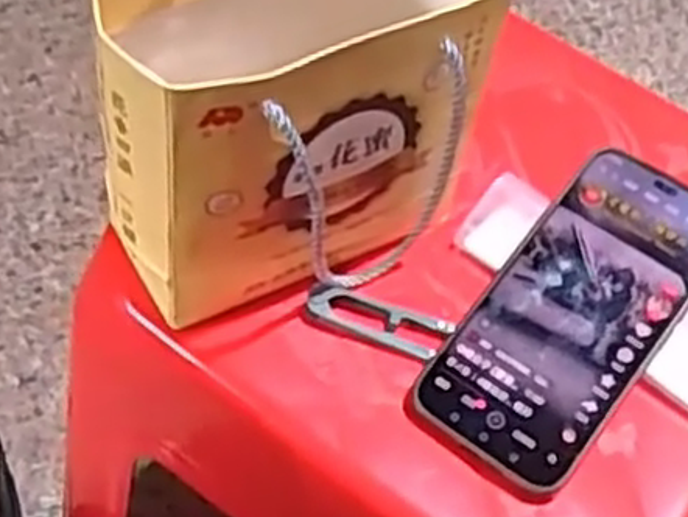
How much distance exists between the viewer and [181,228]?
418 millimetres

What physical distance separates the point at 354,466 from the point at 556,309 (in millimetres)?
112

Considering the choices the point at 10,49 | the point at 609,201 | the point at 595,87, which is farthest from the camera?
the point at 10,49

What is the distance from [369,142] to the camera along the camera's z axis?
17.16 inches

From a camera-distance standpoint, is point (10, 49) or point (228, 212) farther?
point (10, 49)

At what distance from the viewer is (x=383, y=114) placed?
16.79 inches

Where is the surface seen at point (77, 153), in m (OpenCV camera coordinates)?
(-0.279, -0.110, 1.136)

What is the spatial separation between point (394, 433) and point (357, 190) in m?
0.106

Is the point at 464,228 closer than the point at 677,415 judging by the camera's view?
No

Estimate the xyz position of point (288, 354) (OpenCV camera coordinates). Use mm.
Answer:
(-24, 42, 480)

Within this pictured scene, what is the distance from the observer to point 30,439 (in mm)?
956

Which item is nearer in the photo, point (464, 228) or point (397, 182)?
point (397, 182)

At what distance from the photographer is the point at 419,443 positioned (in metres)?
0.464

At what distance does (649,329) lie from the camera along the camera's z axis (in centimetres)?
46.8

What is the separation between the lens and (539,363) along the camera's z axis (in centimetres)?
46.6

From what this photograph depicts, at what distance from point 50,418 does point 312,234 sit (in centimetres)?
58.8

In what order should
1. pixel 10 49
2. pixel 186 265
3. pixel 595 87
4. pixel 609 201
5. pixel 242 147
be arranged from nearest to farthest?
pixel 242 147 < pixel 186 265 < pixel 609 201 < pixel 595 87 < pixel 10 49

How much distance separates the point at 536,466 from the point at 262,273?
0.466ft

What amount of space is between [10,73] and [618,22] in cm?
72.9

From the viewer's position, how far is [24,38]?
1.231 m

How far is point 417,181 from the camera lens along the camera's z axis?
481mm

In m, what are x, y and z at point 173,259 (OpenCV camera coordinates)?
(-0.068, 0.000, 0.436)

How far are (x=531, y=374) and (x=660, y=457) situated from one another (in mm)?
68
